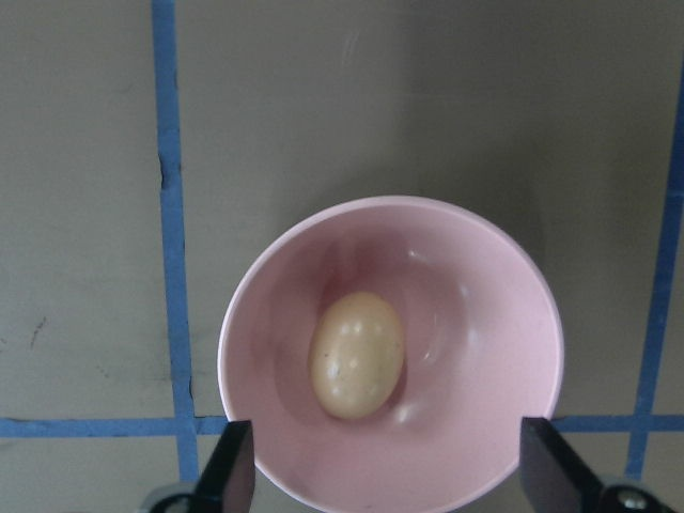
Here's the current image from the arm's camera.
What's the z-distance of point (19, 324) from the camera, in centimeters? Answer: 23.9
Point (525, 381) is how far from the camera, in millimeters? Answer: 206
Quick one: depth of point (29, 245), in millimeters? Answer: 232
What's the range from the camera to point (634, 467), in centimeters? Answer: 26.4
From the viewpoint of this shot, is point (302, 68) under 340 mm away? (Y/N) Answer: Y
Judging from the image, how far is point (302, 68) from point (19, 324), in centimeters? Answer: 18.2
